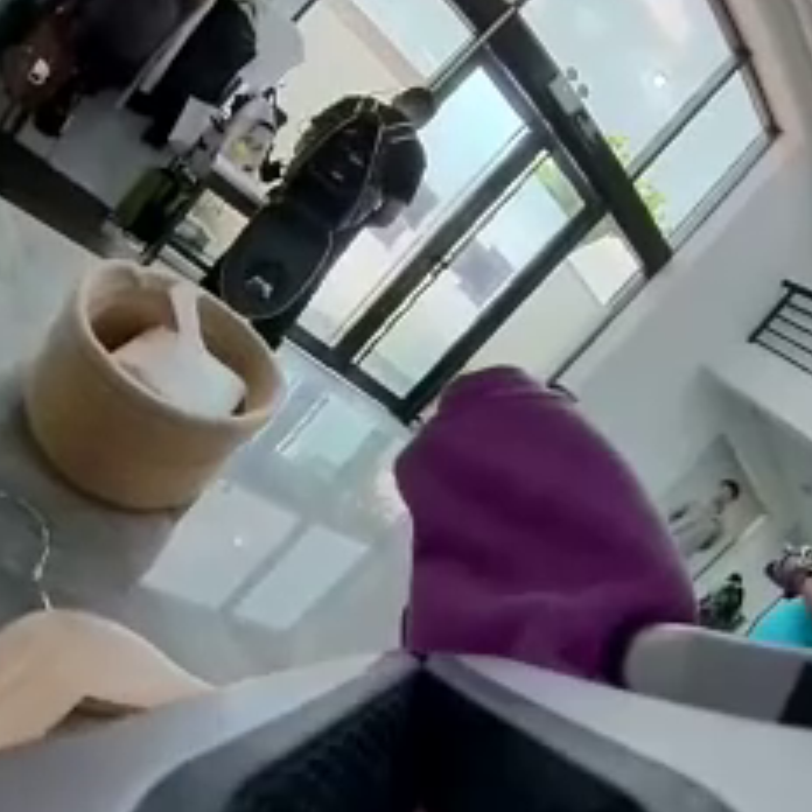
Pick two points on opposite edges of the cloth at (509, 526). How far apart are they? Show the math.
Real span: about 7.1 cm
Endpoints: (413, 530), (658, 520)
Span in pixels = sqrt((658 - 413)^2 + (530 - 520)^2) = 245 px
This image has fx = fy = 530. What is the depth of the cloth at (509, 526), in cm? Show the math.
Depth = focal length * real span / span in pixels = 530 * 7.1 / 245 = 15.4 cm
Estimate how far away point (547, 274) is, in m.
4.133
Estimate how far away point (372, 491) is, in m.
0.633
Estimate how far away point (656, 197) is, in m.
4.151
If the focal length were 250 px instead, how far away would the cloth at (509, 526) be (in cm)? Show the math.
Depth = focal length * real span / span in pixels = 250 * 7.1 / 245 = 7.2 cm
